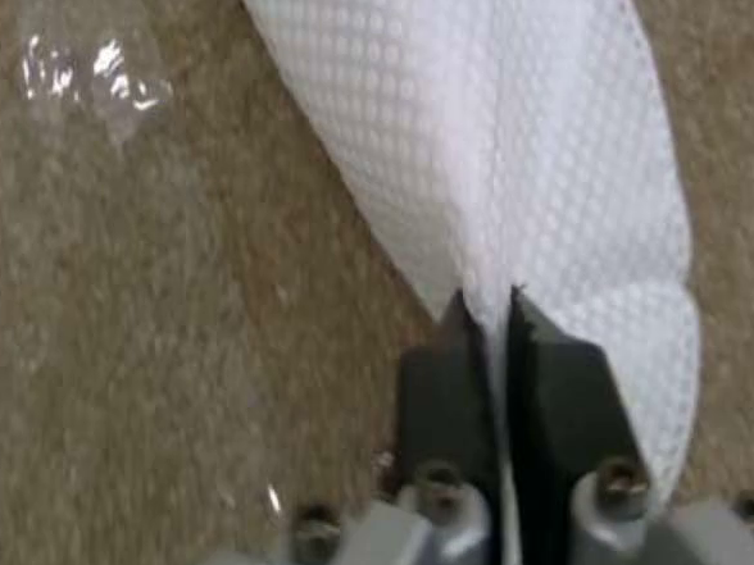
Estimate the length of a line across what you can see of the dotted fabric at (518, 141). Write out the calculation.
Physical span ≈ 7.7 cm
Endpoints: (366, 217), (655, 73)
Apparent span = sqrt((655 - 366)^2 + (217 - 73)^2) = 323 px
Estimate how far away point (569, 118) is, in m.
0.15
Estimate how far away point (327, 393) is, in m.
0.14
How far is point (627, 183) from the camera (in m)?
0.15
